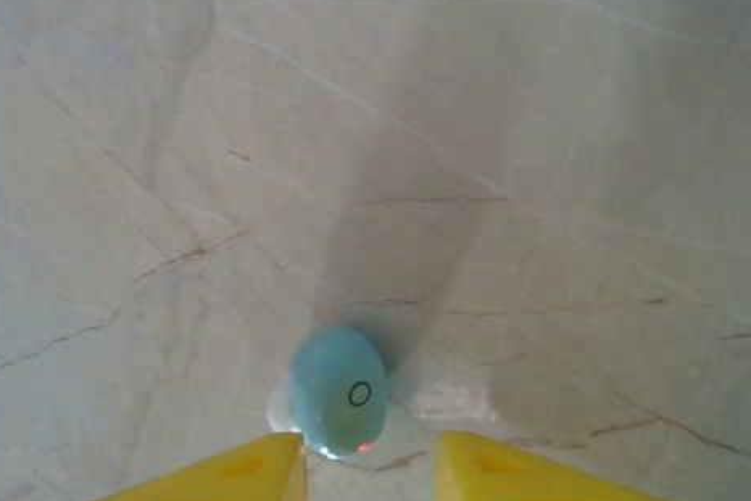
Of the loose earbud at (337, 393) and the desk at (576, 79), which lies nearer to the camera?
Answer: Going with the desk.
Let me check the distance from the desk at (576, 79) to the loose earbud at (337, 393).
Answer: approx 6 cm
